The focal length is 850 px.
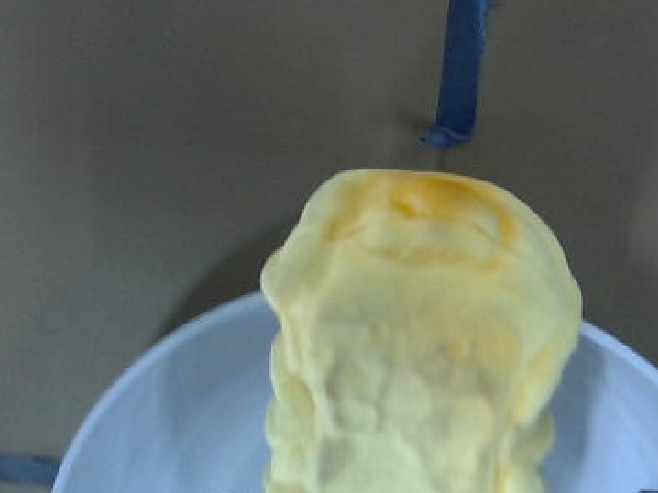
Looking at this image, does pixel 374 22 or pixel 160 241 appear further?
pixel 160 241

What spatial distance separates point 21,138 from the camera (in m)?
0.240

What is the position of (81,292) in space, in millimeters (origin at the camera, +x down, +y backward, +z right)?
(13, -251, -71)

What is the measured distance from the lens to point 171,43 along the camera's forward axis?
0.227 m

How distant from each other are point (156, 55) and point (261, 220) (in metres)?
0.052

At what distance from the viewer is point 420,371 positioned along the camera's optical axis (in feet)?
0.570

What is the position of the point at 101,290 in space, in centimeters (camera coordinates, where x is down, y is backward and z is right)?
(1.3, -25.0, -6.5)

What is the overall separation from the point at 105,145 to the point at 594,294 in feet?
0.460

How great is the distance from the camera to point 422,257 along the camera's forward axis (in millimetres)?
172

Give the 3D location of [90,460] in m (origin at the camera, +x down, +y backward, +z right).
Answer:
(0.059, -0.239, -0.065)

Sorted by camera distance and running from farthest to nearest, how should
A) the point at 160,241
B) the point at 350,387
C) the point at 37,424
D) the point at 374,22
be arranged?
the point at 37,424, the point at 160,241, the point at 374,22, the point at 350,387

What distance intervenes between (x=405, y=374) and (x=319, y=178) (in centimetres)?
7.5

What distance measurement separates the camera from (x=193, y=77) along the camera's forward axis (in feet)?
0.751

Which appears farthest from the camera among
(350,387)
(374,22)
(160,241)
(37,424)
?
(37,424)

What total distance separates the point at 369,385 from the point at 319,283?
0.024 meters

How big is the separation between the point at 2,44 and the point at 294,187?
87 millimetres

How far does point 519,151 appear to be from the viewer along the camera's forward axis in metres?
0.222

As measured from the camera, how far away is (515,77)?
21.7 cm

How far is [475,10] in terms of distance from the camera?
0.701ft

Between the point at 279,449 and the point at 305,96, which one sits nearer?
the point at 279,449

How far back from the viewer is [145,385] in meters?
0.230

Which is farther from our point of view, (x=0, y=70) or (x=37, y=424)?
(x=37, y=424)

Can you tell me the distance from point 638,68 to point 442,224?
0.257 ft
